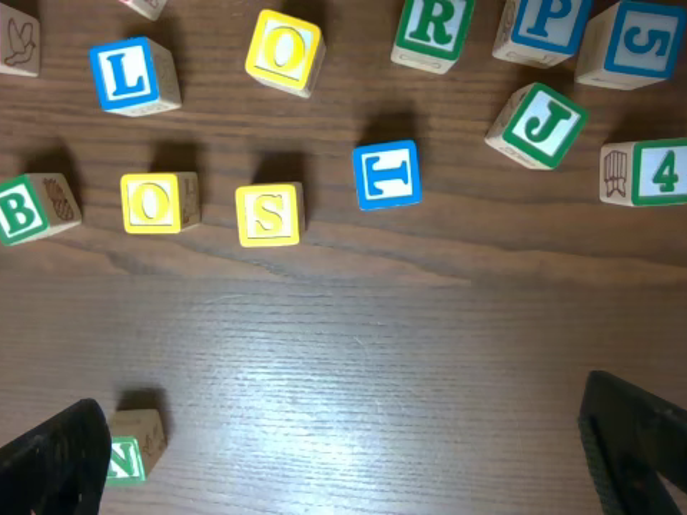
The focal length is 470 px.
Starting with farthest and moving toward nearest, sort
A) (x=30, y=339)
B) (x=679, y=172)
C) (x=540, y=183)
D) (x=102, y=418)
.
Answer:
(x=30, y=339)
(x=540, y=183)
(x=679, y=172)
(x=102, y=418)

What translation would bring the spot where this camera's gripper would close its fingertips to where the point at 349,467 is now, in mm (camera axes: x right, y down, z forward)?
(7, 96, 193)

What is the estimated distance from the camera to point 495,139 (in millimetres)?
230

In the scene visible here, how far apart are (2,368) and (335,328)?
213 millimetres

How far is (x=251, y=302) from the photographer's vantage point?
10.61 inches

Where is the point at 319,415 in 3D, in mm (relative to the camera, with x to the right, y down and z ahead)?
(-14, 96, 282)

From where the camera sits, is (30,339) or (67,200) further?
(30,339)

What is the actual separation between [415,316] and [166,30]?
0.679 feet

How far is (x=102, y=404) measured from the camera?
287 mm

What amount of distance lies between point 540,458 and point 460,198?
165 mm

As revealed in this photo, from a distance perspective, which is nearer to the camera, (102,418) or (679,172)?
(102,418)

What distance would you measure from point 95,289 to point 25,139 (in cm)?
9.4

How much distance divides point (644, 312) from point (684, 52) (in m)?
0.14

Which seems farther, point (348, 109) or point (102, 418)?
point (348, 109)

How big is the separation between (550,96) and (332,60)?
108mm

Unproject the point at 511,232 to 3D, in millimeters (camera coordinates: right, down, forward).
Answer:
(92, -14, 256)

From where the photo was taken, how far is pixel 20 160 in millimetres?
258

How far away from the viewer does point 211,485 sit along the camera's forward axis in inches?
11.61

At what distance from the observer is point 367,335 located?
271 mm

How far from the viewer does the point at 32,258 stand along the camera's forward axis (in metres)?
0.27

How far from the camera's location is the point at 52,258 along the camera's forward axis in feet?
0.88

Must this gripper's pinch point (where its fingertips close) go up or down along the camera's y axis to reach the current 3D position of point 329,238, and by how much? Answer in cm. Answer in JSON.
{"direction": "up", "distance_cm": 4.5}

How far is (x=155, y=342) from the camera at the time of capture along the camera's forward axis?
10.89 inches

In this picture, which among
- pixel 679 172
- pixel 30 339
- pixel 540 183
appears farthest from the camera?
pixel 30 339

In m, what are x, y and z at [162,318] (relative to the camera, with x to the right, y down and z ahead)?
(-0.108, 0.036, 0.274)

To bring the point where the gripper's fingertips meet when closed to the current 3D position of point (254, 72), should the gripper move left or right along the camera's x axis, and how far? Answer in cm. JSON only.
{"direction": "left", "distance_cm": 3.9}

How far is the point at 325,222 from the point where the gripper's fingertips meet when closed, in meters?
0.17
